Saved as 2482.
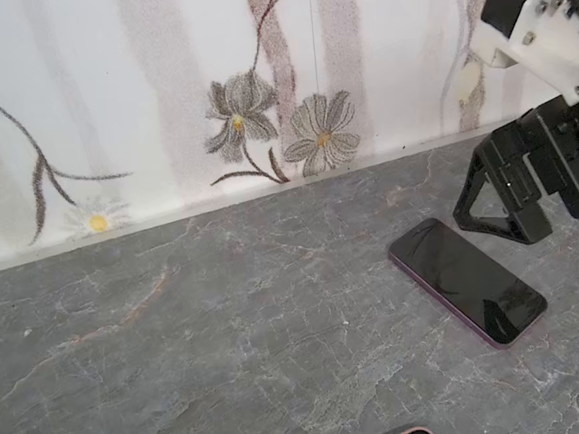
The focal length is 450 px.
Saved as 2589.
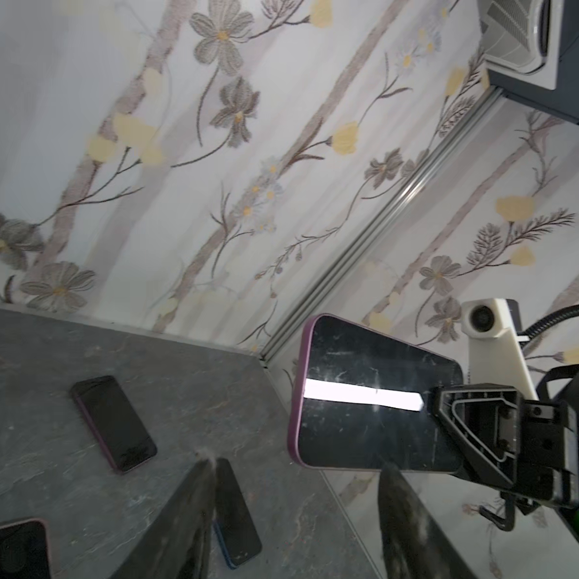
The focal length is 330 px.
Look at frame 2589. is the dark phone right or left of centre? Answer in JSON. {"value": "left"}
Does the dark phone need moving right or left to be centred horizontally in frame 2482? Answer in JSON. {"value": "left"}
